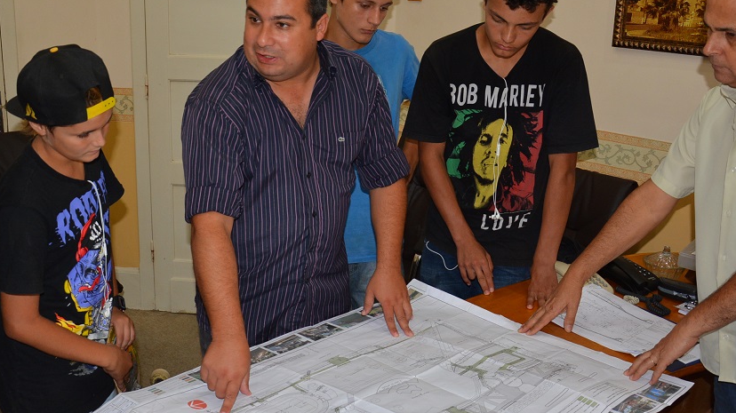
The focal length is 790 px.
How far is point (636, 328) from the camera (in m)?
2.08
